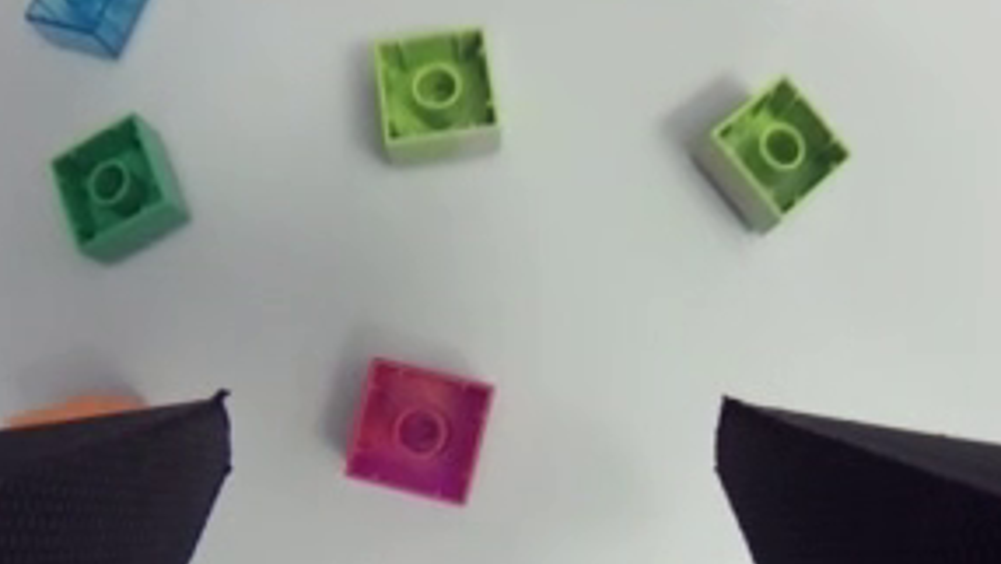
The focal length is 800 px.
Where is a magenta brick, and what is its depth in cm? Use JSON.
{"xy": [418, 429], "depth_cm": 20.0}
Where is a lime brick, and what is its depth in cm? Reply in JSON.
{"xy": [435, 89], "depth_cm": 22.4}
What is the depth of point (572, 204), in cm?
23.0
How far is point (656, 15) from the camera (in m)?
0.24
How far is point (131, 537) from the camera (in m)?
0.07
